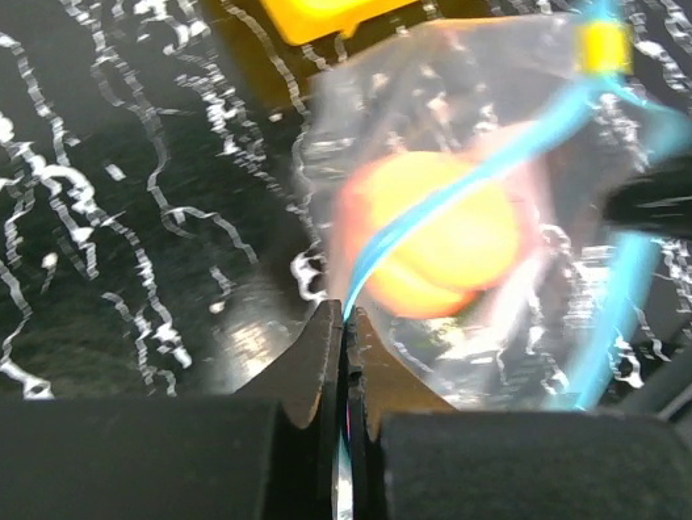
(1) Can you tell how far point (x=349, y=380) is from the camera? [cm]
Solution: 9.3 centimeters.
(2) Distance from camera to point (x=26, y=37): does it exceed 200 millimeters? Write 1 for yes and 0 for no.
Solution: 1
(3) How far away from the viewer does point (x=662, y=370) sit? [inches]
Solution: 15.7 inches.
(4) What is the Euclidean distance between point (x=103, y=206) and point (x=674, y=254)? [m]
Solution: 0.433 meters.
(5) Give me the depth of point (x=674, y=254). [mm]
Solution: 422 millimeters.
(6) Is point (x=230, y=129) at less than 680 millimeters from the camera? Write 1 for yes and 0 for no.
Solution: 1
